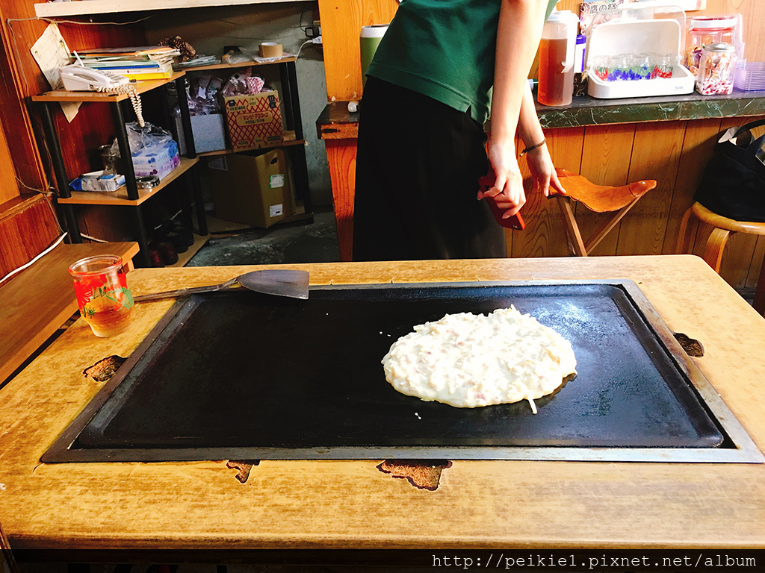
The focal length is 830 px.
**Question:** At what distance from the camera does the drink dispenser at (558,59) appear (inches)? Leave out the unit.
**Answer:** 92.1

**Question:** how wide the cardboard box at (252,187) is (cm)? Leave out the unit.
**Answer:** 35.9

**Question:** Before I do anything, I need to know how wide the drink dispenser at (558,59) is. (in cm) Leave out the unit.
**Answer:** 9.6

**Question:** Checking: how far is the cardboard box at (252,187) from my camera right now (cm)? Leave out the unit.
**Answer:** 326.2

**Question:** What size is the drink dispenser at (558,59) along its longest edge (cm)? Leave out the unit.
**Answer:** 27.0

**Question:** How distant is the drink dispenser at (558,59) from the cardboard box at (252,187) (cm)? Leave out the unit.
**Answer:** 139.4

